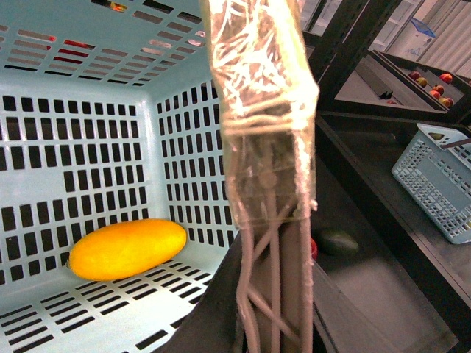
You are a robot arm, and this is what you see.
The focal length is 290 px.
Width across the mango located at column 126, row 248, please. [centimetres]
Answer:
About 5.7 centimetres, judging by the image.
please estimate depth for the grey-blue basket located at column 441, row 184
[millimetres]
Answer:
The depth is 967 millimetres.
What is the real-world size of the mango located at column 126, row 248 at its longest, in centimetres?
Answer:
Roughly 12.0 centimetres.
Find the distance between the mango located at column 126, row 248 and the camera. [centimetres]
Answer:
Roughly 29.0 centimetres.
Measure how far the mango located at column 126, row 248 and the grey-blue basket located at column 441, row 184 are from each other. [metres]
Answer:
It comes to 1.044 metres.
